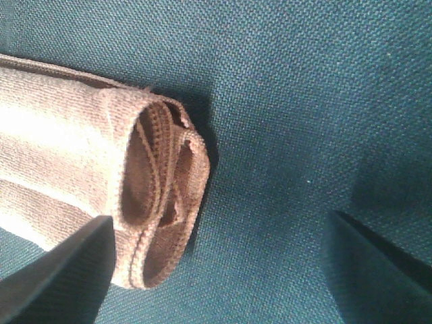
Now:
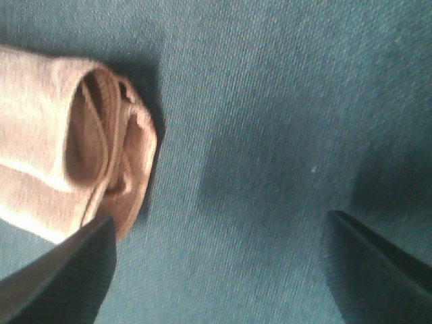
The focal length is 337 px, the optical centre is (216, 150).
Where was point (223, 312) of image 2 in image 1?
out of view
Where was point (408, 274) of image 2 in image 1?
on the gripper
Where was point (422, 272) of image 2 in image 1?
on the gripper
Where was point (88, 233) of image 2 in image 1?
on the gripper
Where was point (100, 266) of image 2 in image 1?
on the gripper
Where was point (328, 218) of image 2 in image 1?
on the gripper
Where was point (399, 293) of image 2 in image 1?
on the gripper
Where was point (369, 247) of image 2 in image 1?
on the gripper
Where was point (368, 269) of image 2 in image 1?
on the gripper
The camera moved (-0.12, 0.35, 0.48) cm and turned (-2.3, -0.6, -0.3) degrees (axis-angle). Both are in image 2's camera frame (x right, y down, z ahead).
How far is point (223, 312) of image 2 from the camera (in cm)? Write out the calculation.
Match in image 1: out of view, so can't triangulate
Depth: about 16.3 cm
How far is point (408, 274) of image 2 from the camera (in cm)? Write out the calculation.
Match in image 1: it moves with the camera, so can't triangulate
Depth: about 7.7 cm
